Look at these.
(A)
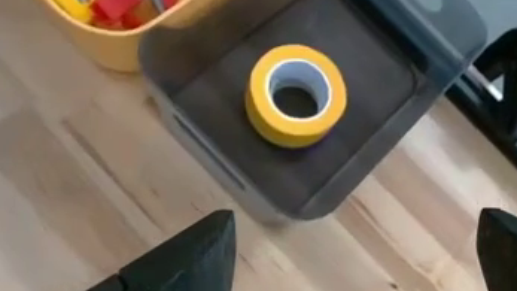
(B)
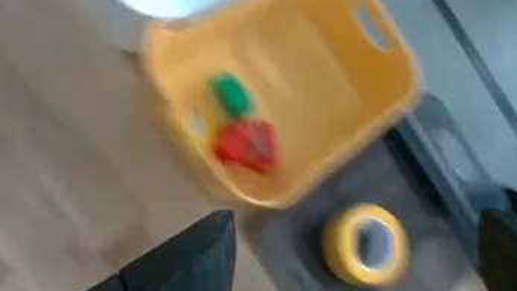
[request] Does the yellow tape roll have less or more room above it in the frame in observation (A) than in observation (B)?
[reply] less
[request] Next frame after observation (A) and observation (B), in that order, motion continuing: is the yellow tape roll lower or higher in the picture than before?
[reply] lower
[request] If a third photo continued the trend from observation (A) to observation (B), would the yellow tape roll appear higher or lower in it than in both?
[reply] lower
